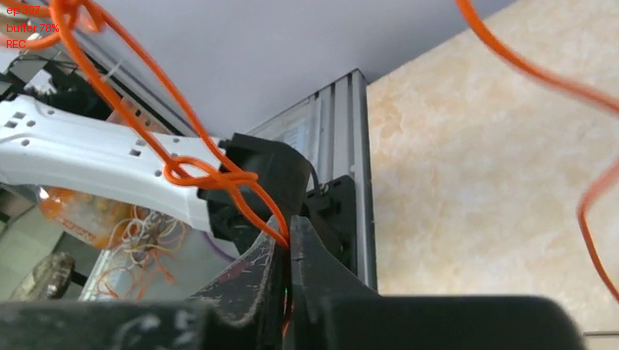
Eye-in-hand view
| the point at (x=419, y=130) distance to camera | 44.0 centimeters |
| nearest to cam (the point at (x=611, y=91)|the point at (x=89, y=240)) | the point at (x=611, y=91) |
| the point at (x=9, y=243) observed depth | 412.2 centimeters |
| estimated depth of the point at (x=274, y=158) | 32.2 centimeters |
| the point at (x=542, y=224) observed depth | 29.6 centimeters |
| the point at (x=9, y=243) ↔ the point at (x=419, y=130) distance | 493.1 centimeters |
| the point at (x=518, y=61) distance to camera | 38.4 centimeters |
